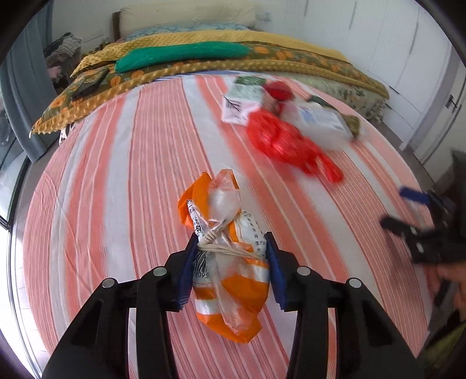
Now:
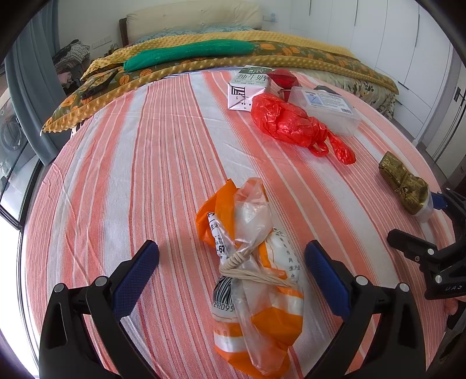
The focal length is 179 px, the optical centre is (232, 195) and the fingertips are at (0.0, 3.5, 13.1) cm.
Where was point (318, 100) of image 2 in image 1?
[312, 117]
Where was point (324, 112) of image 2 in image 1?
[317, 130]
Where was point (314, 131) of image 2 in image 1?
[307, 153]
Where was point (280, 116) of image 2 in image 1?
[275, 136]
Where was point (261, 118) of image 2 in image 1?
[256, 137]
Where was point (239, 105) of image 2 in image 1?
[233, 118]
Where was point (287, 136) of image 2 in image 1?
[281, 156]
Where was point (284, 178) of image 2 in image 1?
[275, 196]
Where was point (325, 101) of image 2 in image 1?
[319, 118]
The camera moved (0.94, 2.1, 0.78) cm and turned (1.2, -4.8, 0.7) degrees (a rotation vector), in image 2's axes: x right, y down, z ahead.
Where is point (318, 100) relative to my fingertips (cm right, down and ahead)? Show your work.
In image 1: (312, 117)
Lens distortion: too large to triangulate
Depth by eye ≈ 18.0 cm
Right of the camera ≈ 10.6 cm
Down from the camera ≈ -11.8 cm
Offset = (right, down, depth) - fingertips = (10.6, -11.8, 18.0) - (0.0, 3.5, 13.1) = (10.6, -15.3, 4.9) cm
Would closing now pinch that exact spot? no
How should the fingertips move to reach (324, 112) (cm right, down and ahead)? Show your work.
In image 1: (317, 130)
Lens distortion: too large to triangulate
Depth by eye ≈ 17.0 cm
Right of the camera ≈ 10.6 cm
Down from the camera ≈ -9.6 cm
Offset = (right, down, depth) - fingertips = (10.6, -9.6, 17.0) - (0.0, 3.5, 13.1) = (10.6, -13.1, 3.9) cm
Would closing now pinch that exact spot? no
